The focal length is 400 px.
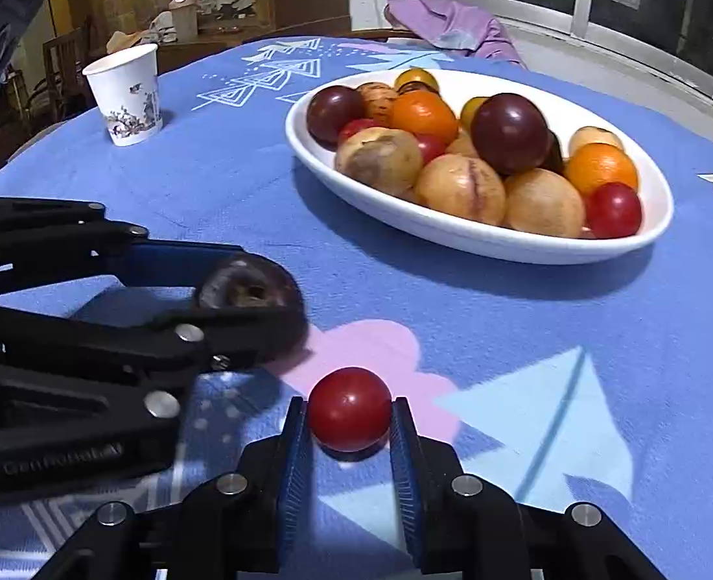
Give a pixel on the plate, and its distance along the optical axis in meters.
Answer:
(478, 242), 0.158 meters

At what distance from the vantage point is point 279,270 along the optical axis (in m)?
0.151

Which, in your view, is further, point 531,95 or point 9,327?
point 531,95

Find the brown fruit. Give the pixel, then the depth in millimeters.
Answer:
(244, 288), 147 millimeters

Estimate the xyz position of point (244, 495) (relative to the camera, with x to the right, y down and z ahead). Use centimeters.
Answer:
(-2.3, 4.2, 7.2)

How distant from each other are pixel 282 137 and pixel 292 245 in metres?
0.134

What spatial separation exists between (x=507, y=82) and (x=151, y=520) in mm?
388

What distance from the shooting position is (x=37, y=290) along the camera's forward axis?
0.182 metres

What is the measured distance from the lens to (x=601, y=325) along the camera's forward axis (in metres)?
0.165

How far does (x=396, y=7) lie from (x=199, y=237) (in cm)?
108.5

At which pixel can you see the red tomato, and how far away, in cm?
[348, 408], 11.4 cm

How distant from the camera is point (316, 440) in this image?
5.16 inches

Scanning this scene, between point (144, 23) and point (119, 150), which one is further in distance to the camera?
point (144, 23)

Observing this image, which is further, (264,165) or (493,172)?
(264,165)

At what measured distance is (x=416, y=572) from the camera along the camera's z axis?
9.9 cm

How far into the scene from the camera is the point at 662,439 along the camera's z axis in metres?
0.122

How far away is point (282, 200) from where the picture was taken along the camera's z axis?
0.230 m

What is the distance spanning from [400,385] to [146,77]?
328mm

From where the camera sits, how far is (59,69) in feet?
4.154

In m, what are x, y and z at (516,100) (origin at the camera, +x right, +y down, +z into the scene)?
(0.074, -0.089, 0.160)
